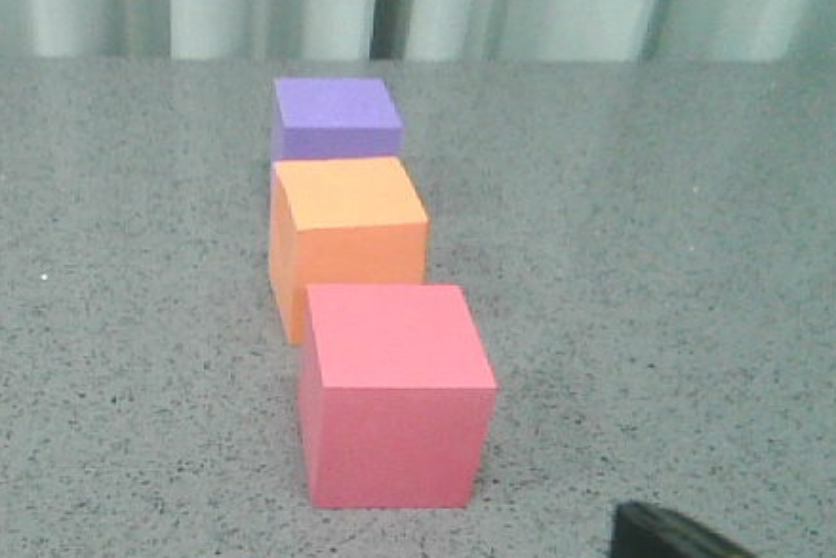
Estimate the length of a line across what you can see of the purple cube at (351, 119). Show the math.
True size ≈ 6.4 cm
Opposite edges: (275, 119), (398, 119)
Size in pixels = 398 - 275 = 123 px
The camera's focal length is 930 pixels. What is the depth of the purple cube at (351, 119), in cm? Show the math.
Distance from the camera = focal length * true size / size in pixels = 930 * 6.4 / 123 = 48.4 cm
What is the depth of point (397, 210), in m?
0.403
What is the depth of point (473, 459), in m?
0.338
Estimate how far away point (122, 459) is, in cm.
36.3
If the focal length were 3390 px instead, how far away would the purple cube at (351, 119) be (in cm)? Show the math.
Distance from the camera = focal length * true size / size in pixels = 3390 * 6.4 / 123 = 176.4 cm
